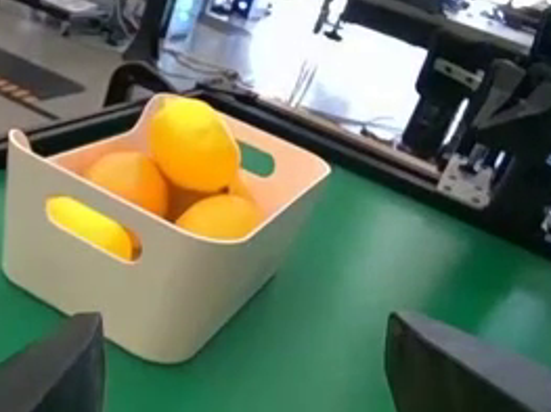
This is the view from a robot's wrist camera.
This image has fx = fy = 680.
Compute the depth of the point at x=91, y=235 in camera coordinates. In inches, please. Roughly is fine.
13 in
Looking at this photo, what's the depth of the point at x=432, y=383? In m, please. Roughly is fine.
0.09 m
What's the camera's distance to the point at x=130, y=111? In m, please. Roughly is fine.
0.64 m
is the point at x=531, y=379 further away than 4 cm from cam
yes
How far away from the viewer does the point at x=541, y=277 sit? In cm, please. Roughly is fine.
66 cm
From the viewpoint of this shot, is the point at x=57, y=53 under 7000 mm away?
yes
